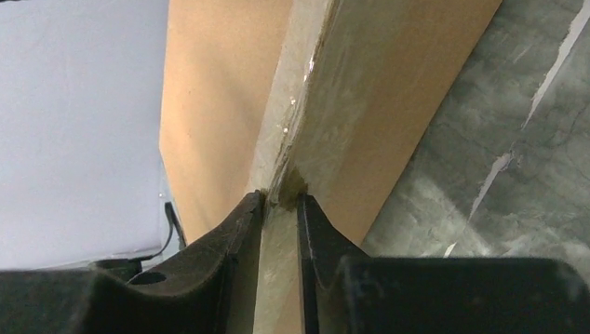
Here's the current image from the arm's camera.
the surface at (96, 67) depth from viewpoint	566 millimetres.
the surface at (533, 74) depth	117 millimetres.
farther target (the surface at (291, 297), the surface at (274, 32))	The surface at (291, 297).
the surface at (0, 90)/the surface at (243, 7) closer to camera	The surface at (243, 7).
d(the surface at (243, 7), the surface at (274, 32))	32 millimetres.
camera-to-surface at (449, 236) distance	152 millimetres.
